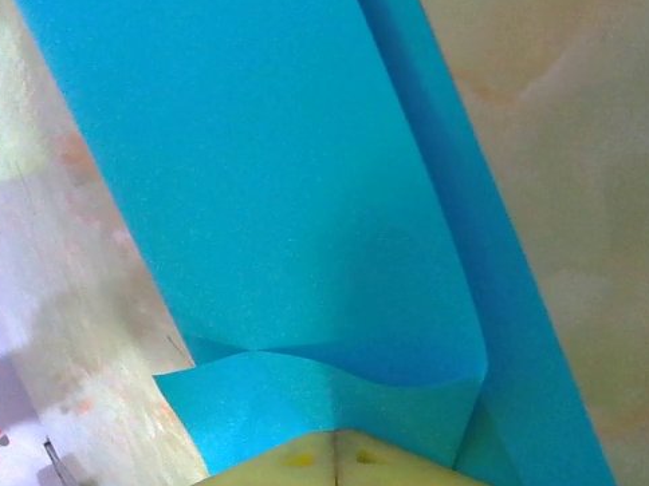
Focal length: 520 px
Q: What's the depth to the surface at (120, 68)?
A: Roughly 103 mm.
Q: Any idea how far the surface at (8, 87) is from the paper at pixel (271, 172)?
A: Roughly 140 mm.
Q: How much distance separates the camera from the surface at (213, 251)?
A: Roughly 104 mm.
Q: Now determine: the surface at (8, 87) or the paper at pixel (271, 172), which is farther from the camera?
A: The surface at (8, 87).
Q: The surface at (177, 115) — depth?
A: Roughly 94 mm.
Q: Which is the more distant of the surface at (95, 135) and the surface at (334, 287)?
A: The surface at (95, 135).
